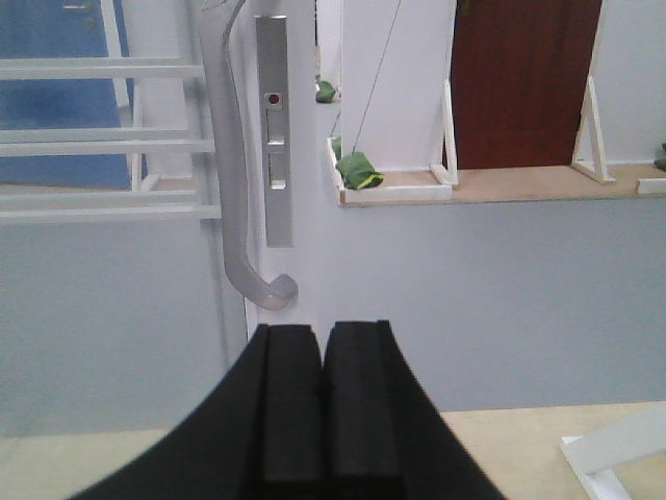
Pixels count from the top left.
Q: If I'm looking through this camera, how far away is the spot at (235, 218) in millimetres?
A: About 446 millimetres
Q: Ranking the spot at (347, 439) and the spot at (302, 21) by distance from the camera, which comes out farther?
A: The spot at (302, 21)
Q: Which is the far one, the spot at (32, 146) or the spot at (211, 341)?
A: The spot at (211, 341)
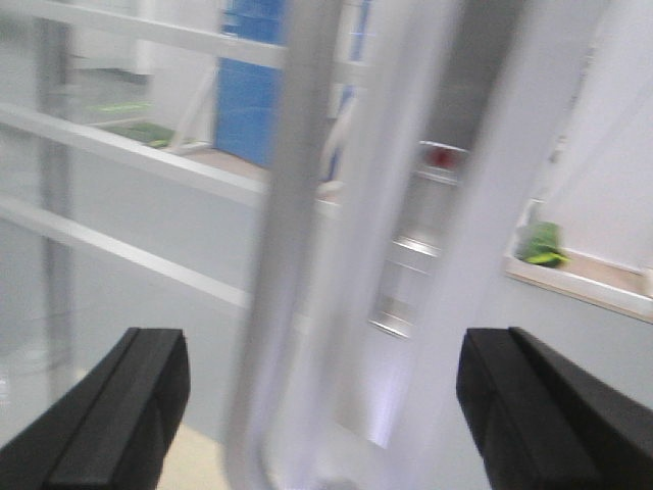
Q: If I'm looking through this camera, how far away is the spot at (63, 470) in millimetres?
A: About 75 millimetres
Q: Ranking the spot at (494, 394) and the spot at (422, 145) by distance from the camera, which comes out farther?
A: The spot at (422, 145)
Q: Which is the far one, the blurred handle at (297, 256) or the spot at (571, 30)?
A: The blurred handle at (297, 256)
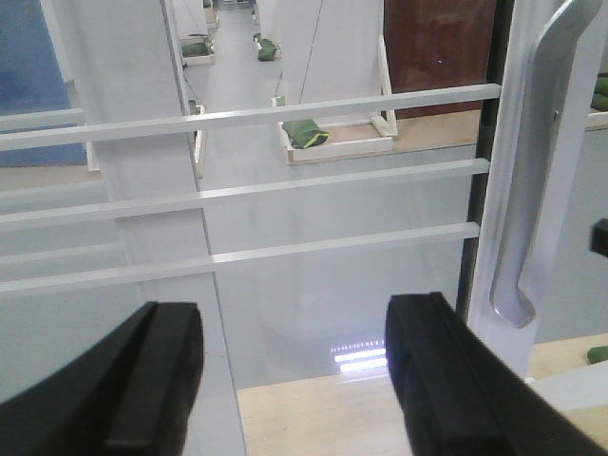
Q: If I'm looking through this camera, how far away is the handle at (532, 171) in millimetres?
A: About 438 millimetres
Q: Which is the far one, the spot at (592, 351) or the spot at (136, 123)?
A: The spot at (592, 351)
